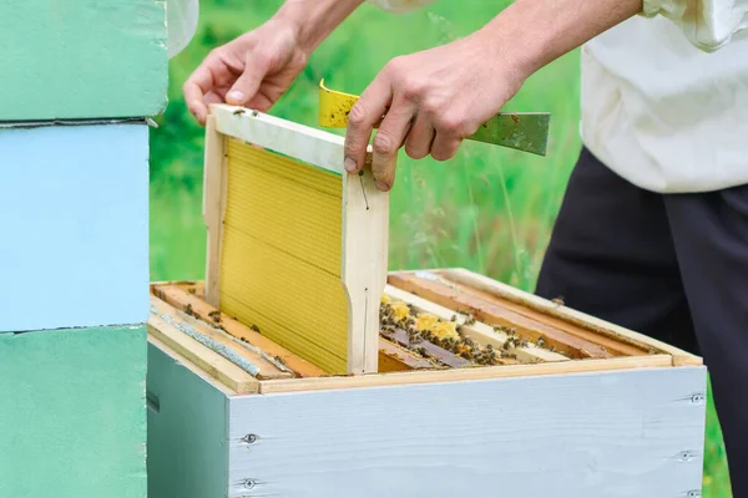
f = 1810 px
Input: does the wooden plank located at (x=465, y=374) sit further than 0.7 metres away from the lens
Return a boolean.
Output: true
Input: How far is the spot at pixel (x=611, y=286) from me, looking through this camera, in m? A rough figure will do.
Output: 2.2 metres
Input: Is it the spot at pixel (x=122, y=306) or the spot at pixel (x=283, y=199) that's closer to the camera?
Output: the spot at pixel (x=122, y=306)
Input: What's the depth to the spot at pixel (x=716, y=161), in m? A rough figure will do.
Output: 1.9 metres
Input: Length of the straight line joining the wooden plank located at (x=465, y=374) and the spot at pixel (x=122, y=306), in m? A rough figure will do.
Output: 0.4 metres
